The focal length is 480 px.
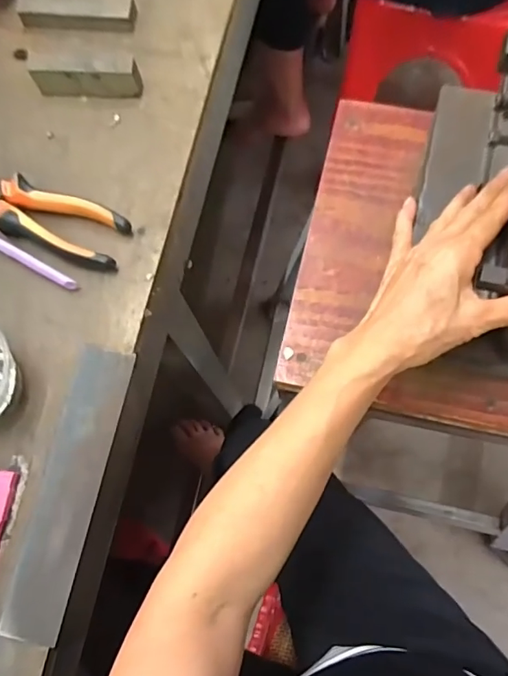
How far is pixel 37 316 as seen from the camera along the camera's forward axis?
0.46m

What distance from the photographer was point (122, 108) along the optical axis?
534mm

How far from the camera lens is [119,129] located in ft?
1.73

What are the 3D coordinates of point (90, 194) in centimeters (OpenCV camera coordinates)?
(-14.3, -11.7, 49.6)

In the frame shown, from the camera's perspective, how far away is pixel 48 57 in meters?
0.53

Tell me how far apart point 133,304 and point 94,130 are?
0.18 meters

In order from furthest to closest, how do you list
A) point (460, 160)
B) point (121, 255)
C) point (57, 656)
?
1. point (121, 255)
2. point (460, 160)
3. point (57, 656)

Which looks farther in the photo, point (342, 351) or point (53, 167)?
point (53, 167)

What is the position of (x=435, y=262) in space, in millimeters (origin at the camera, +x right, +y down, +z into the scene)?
(120, -44, 330)

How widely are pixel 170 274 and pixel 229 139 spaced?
0.81 metres

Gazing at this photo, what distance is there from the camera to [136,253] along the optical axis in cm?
47.6

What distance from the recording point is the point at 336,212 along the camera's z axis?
0.51 metres

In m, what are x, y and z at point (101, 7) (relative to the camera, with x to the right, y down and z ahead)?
(-0.138, -0.293, 0.563)

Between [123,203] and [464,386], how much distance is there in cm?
35.0

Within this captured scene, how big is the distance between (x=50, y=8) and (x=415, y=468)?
0.94 metres

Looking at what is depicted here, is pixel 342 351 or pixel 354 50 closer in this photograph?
pixel 342 351

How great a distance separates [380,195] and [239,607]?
1.323 ft

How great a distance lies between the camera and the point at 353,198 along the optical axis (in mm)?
515

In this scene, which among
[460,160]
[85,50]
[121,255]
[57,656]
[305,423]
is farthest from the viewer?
[85,50]

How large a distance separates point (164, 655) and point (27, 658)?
18.2 cm

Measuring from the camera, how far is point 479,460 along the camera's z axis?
3.261 ft

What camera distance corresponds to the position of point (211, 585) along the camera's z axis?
0.923 feet

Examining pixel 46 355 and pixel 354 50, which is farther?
pixel 354 50
